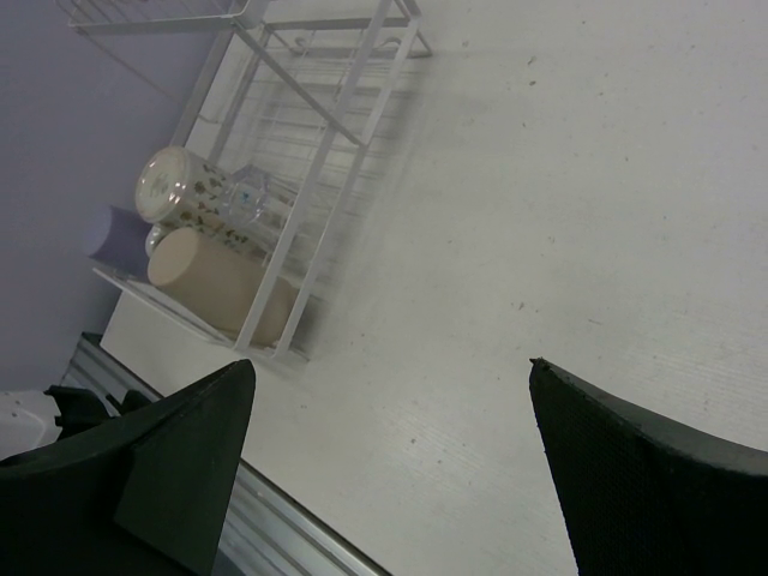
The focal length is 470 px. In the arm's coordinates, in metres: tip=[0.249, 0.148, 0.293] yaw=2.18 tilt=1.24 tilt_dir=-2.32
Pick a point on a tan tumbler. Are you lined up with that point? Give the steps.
Tan tumbler: at (204, 275)
Where the gripper would land, going straight down: (571, 407)
Offset right in the picture ≈ -0.264 m
Offset up in the picture ≈ 0.112 m
Picture right, in the arm's axes = (cos(yaw), sin(yaw)) = (cos(2.18), sin(2.18)) = (-0.572, 0.820)
Picture up, in the arm's axes = (-sin(yaw), cos(yaw)) = (-0.820, -0.572)
Move = offset right × picture right + offset up × picture up = -0.264 × (-0.572, 0.820) + 0.112 × (-0.820, -0.572) = (0.059, -0.281) m
Goal = tip + move = (0.249, 0.148) + (0.059, -0.281) = (0.308, -0.133) m
Distance to move = √(0.059² + (-0.281)²) = 0.287 m
Lined up (within 0.02 m)? 0.287 ≥ 0.02, so no
